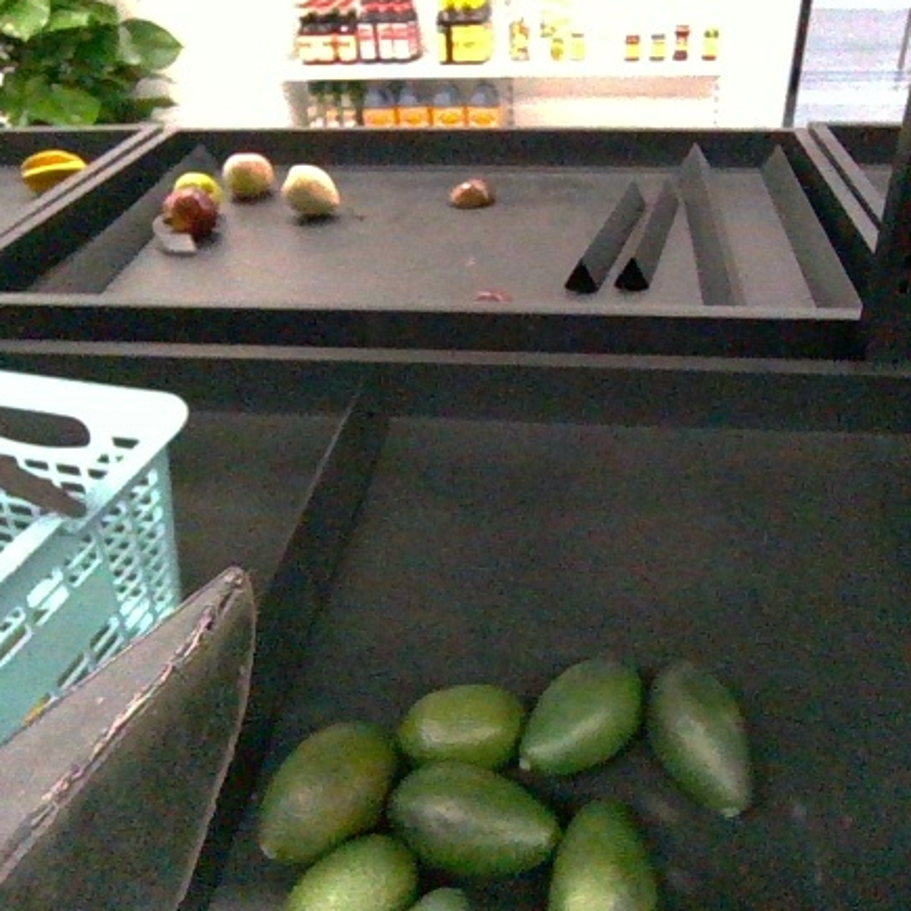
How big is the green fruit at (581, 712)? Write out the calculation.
True size ≈ 6.8 cm
Edges: (578, 771), (584, 662)
Size in pixels = √((584 − 578)² + (771 − 662)²) = 109 px
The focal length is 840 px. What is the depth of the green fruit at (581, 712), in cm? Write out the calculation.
Distance from the camera = focal length × true size / size in pixels = 840 × 6.8 / 109 = 52.4 cm
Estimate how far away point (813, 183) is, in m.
1.25
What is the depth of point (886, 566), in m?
0.67
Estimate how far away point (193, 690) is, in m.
0.08
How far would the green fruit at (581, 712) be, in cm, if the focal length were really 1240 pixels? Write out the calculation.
Distance from the camera = focal length × true size / size in pixels = 1240 × 6.8 / 109 = 77.4 cm
